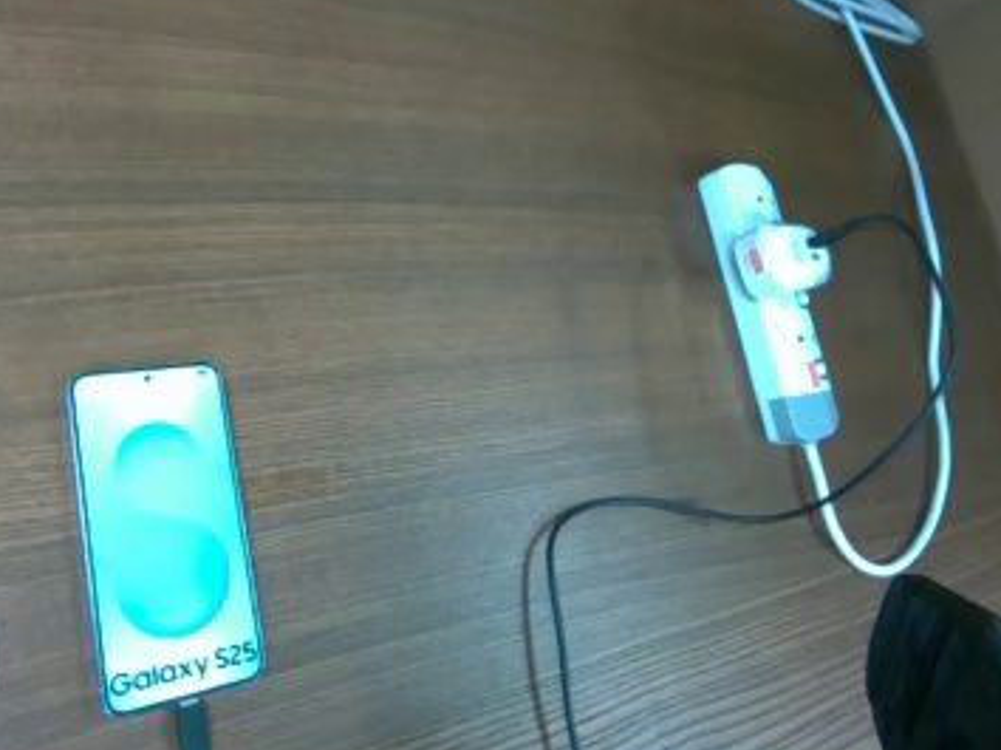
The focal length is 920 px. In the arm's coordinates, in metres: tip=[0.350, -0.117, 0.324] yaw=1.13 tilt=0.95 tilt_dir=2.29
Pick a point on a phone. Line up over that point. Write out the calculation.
Phone: pixel (165, 533)
Spot straight below the gripper: (19, 651)
Error right in the picture ≈ 0.051 m
Error up in the picture ≈ 0.051 m
Picture right, in the arm's axes = (cos(yaw), sin(yaw)) = (cos(1.13), sin(1.13)) = (0.427, 0.904)
Picture up, in the arm's axes = (-sin(yaw), cos(yaw)) = (-0.904, 0.427)
Move = error right × picture right + error up × picture up = 0.051 × (0.427, 0.904) + 0.051 × (-0.904, 0.427) = (-0.024, 0.068) m
Goal = tip + move = (0.350, -0.117) + (-0.024, 0.068) = (0.326, -0.049) m
Distance to move = √((-0.024)² + 0.068²) = 0.072 m
Lined up before the move (within 0.02 m)? 0.072 ≥ 0.02, so no
